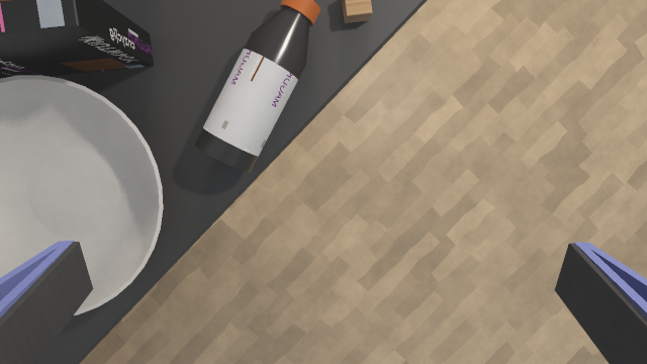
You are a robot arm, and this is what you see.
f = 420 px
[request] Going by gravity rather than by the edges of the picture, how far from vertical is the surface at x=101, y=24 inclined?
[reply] 0°.
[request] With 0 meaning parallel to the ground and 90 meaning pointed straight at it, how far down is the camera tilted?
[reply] 85°.
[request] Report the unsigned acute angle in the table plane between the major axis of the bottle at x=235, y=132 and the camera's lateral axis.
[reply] 62°.
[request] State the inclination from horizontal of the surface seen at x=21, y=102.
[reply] 54°.
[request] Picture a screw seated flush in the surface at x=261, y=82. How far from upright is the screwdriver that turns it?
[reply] 8°.
